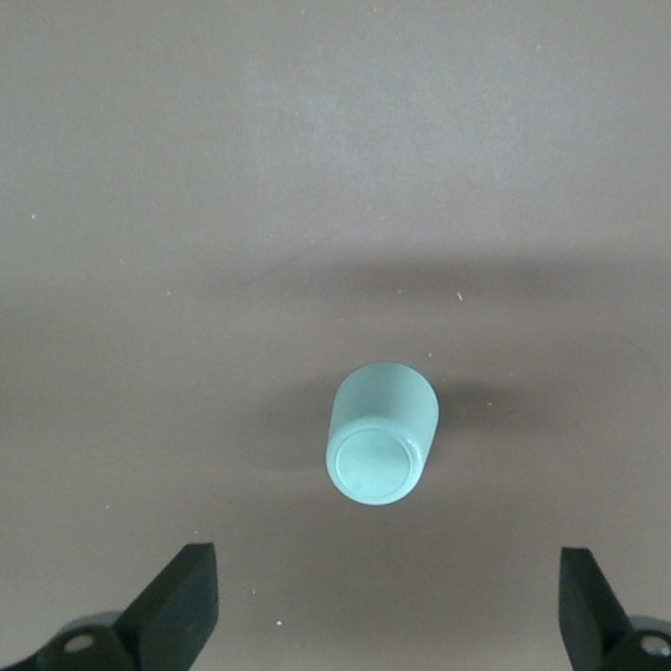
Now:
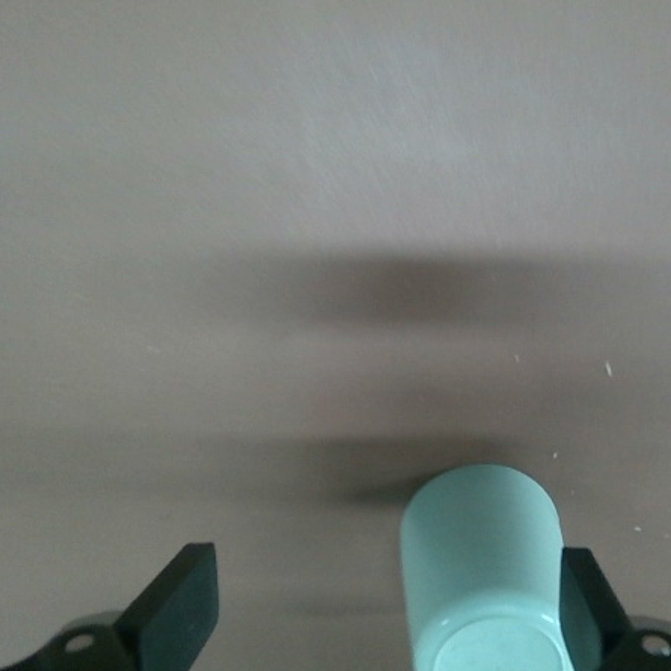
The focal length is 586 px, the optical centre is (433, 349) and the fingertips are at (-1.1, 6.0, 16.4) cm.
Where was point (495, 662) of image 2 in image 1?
[371, 459]
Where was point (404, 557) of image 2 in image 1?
[332, 416]
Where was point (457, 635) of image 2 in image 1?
[349, 441]
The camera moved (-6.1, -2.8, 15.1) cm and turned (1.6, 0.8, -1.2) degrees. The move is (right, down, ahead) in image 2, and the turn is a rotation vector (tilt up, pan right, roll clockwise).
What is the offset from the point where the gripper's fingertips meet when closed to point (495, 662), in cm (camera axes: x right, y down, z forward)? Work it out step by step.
Same point in image 1: (371, 459)
Lens distortion: small
Without the rotation = (371, 459) rotated by (-1.6, -0.8, 1.2) degrees = (360, 475)
Shift in y = 475 − 662 = -187 px
Pixels from centre = 475 − 349 = 126 px
Depth = (focal length × move down − pixels from centre × move ahead) ÷ shift = (586 × (-2.8) − 126 × 15.1) ÷ (-187) = (-1640.8 − 1902.6) ÷ (-187) = -3543.4 ÷ (-187) = 18.9 cm
Right of the camera = (x − centre x) × depth ÷ focal length = (495 − 433) × 18.9 ÷ 586 = 2.0 cm
Down from the camera = (y − centre y) × depth ÷ focal length = (662 − 349) × 18.9 ÷ 586 = 10.1 cm
Offset = (right, down, depth) − fingertips = (2.0, 10.1, 18.9) − (-1.1, 6.0, 16.4) = (3.1, 4.1, 2.5) cm
Would closing now pinch that exact spot? no
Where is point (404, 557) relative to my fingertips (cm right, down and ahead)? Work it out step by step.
Same point in image 1: (332, 416)
Lens distortion: small
Without the rotation = (332, 416) rotated by (-1.6, -0.8, 1.2) degrees = (322, 431)
Shift in y = 431 − 557 = -126 px
Pixels from centre = 431 − 349 = 82 px
Depth = (focal length × move down − pixels from centre × move ahead) ÷ shift = (586 × (-2.8) − 82 × 15.1) ÷ (-126) = (-1640.8 − 1238.2) ÷ (-126) = -2879 ÷ (-126) = 22.8 cm
Right of the camera = (x − centre x) × depth ÷ focal length = (404 − 433) × 22.8 ÷ 586 = -1.1 cm
Down from the camera = (y − centre y) × depth ÷ focal length = (557 − 349) × 22.8 ÷ 586 = 8.1 cm
Offset = (right, down, depth) − fingertips = (-1.1, 8.1, 22.8) − (-1.1, 6.0, 16.4) = (0.0, 2.1, 6.4) cm
Would closing now pinch that exact spot? no
